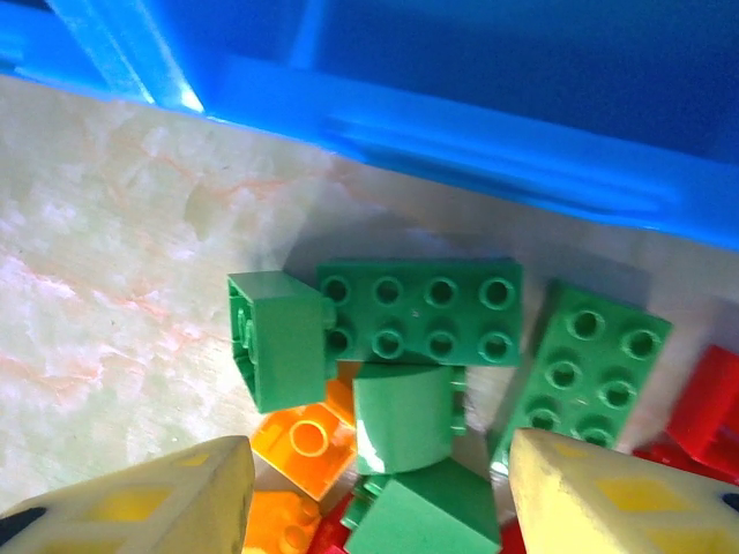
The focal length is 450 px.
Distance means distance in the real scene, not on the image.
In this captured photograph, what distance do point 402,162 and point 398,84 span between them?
4.3 cm

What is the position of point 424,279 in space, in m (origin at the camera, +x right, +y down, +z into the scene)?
(0.015, 0.001, 0.135)

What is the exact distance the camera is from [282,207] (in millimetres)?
161

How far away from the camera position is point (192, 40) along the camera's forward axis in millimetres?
96

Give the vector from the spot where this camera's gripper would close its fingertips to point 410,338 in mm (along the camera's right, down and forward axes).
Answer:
(10, -18, 47)

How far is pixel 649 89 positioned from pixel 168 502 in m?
0.16

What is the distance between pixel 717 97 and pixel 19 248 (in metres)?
0.26

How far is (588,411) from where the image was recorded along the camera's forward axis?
0.438 ft

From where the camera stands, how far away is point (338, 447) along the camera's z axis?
15.1 cm

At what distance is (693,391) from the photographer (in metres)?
0.14

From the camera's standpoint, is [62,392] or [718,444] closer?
[718,444]

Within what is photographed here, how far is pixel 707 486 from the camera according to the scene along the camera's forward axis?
6.5 cm

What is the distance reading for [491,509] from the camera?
14.8 centimetres

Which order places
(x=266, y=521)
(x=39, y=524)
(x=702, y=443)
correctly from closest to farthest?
(x=39, y=524) < (x=702, y=443) < (x=266, y=521)

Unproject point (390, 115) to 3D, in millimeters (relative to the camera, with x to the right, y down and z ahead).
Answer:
(4, -35, 98)

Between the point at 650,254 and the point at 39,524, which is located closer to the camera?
the point at 39,524

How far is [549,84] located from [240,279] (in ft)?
0.37

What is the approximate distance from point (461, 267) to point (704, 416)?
8.3 cm

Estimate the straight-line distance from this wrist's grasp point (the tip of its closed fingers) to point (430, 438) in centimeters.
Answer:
5.2

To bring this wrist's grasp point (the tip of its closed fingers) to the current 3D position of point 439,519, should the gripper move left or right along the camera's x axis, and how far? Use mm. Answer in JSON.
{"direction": "right", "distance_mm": 18}

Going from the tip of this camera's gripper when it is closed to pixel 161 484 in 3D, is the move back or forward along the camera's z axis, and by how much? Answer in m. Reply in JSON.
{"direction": "back", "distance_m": 0.022}

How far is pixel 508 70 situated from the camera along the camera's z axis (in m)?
0.14

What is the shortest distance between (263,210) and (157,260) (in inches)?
1.91

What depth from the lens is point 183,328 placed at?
0.18 metres

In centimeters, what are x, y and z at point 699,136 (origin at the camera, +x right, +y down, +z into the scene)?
(9.6, -4.1, 13.1)

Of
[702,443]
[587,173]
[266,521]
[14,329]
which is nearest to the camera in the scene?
[587,173]

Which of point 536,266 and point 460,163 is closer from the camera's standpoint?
point 460,163
